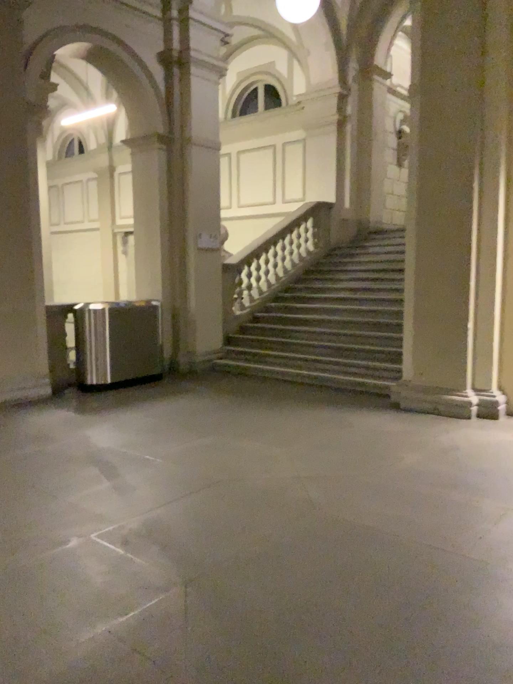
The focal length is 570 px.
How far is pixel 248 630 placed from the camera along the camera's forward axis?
7.15 feet

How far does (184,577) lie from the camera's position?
2561mm

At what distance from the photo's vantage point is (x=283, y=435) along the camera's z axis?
4711 millimetres

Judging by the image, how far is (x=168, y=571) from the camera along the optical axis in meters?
2.61

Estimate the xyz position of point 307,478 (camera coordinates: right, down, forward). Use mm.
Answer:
(344, 954, 3781)

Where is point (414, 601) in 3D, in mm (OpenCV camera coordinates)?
(659, 1107, 2367)

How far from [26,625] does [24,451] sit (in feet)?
7.54

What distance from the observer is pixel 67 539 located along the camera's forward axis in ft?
9.59

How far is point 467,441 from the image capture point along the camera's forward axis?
14.8 ft

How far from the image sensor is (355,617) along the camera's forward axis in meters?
2.26

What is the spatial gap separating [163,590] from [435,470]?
2185mm

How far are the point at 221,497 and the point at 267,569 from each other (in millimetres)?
889

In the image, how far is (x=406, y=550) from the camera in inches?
110

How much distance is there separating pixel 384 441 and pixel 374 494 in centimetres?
111

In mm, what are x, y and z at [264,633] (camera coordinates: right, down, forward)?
(35, 1132, 2160)

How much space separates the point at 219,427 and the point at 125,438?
80cm

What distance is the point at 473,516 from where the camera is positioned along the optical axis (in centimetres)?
319
